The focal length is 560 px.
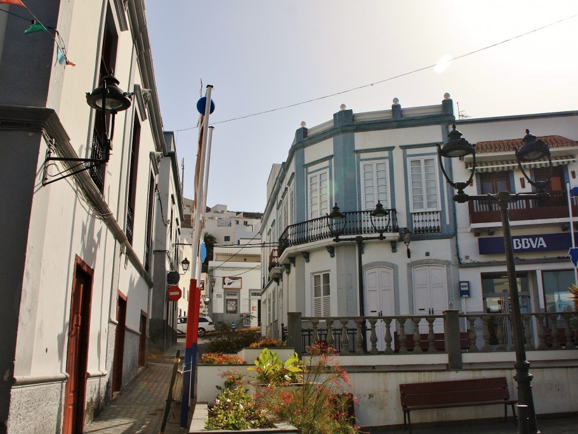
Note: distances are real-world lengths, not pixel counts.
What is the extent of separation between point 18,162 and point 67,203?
1.40 meters

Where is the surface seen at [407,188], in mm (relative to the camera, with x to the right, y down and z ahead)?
(4218, -1020, 19830)

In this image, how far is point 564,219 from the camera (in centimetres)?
1805

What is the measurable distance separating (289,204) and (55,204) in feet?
57.1

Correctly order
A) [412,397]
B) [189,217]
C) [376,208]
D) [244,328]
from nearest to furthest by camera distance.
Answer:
[412,397]
[376,208]
[244,328]
[189,217]

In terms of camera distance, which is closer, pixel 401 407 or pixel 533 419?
pixel 533 419

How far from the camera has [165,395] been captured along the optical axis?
12586mm

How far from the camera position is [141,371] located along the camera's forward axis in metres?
16.9

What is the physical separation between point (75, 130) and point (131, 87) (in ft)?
16.5

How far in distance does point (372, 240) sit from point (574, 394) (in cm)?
865

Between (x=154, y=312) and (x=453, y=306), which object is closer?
(x=453, y=306)

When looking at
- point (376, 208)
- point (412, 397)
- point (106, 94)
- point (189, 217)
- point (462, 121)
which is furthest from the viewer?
point (189, 217)

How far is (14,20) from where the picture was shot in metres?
6.48

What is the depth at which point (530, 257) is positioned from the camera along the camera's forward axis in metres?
18.5

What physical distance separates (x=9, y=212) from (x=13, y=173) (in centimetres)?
43

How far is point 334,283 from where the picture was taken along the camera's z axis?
19738 millimetres

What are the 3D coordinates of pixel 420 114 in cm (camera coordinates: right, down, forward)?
(487, -381, 2055)

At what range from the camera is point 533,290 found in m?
18.6

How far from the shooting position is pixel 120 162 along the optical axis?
37.4 feet

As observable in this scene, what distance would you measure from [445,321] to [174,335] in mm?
19784

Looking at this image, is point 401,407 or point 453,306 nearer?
point 401,407

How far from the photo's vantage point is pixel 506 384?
460 inches

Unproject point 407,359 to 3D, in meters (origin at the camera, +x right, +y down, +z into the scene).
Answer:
(2.67, 3.23, 12.57)
